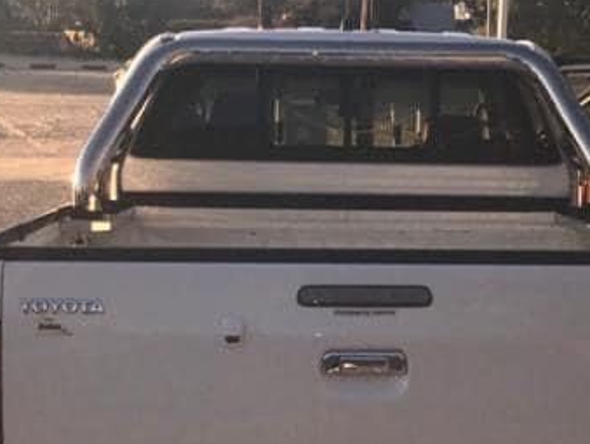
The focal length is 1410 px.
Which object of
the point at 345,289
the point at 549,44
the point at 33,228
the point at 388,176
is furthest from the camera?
the point at 549,44

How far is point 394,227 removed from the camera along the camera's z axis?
486 cm

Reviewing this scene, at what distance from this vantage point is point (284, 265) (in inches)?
125

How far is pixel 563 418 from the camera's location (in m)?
3.20

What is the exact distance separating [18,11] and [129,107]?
67.5 meters

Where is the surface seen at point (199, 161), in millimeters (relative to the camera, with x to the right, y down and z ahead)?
(-365, -233, 5437)

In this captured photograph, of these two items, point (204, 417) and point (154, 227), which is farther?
point (154, 227)

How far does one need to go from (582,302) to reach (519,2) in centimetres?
5342

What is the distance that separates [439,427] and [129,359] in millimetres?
720

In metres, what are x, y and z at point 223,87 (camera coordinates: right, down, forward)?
(-0.28, -0.52, 5.52)

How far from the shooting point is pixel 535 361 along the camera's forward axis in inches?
125

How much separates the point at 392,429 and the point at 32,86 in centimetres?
4130

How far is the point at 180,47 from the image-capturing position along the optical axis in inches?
197

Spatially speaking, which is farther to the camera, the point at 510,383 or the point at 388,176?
the point at 388,176

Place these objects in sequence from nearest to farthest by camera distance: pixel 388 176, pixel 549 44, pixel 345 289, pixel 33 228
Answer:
pixel 345 289, pixel 33 228, pixel 388 176, pixel 549 44

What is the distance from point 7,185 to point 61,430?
50.8 ft

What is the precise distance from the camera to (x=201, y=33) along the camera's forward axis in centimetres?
516

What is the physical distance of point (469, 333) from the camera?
10.4 feet

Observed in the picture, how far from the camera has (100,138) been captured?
460 centimetres

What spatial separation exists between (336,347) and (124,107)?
1744 millimetres

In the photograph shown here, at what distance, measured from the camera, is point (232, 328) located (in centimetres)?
316

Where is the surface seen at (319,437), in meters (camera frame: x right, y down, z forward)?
(0.06, 0.49, 3.21)

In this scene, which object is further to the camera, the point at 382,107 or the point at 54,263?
the point at 382,107
